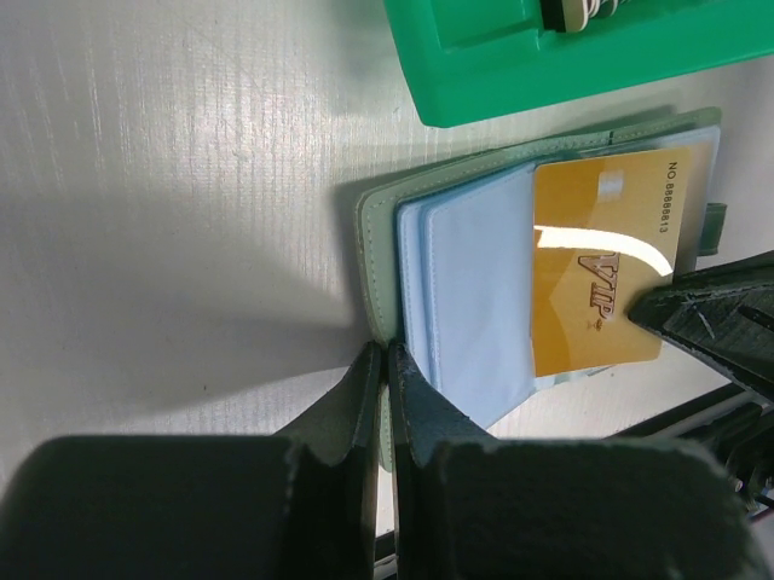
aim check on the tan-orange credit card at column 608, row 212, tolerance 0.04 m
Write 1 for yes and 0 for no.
0
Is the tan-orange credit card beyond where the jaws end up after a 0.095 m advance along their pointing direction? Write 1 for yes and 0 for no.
0
